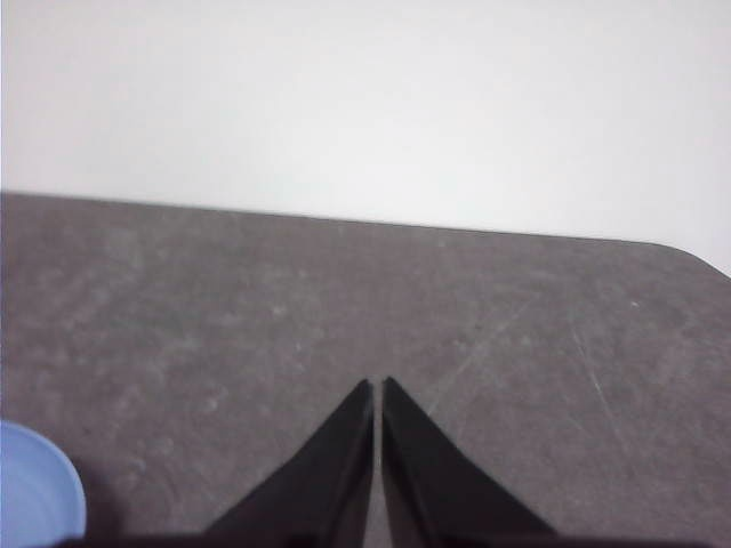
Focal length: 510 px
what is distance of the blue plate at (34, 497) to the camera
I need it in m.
0.258 m

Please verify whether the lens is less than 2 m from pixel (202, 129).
Yes

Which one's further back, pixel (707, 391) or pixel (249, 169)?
Pixel (249, 169)

